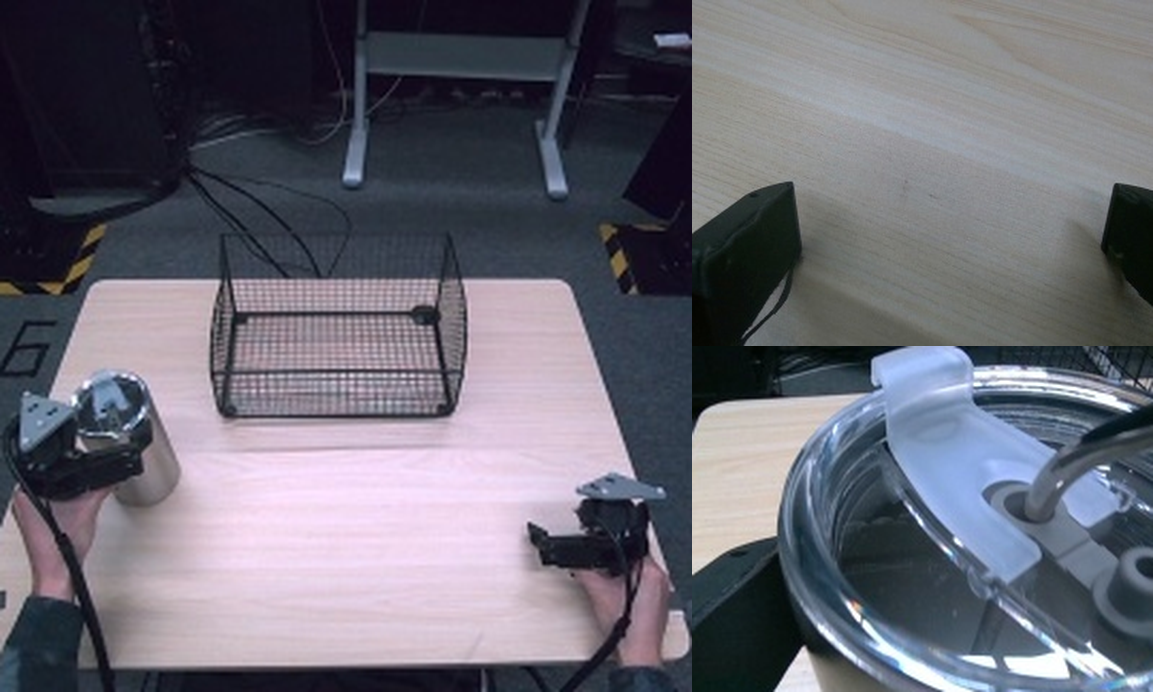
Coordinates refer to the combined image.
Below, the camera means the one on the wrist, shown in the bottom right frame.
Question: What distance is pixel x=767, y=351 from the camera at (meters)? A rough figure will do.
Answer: 1.95

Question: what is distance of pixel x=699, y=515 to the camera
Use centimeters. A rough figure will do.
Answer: 36

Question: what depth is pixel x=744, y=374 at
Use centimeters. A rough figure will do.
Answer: 171

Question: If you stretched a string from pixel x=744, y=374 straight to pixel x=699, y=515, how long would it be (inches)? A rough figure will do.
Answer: 59

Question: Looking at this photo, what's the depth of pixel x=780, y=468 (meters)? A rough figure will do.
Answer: 0.41

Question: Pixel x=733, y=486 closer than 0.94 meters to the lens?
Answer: yes

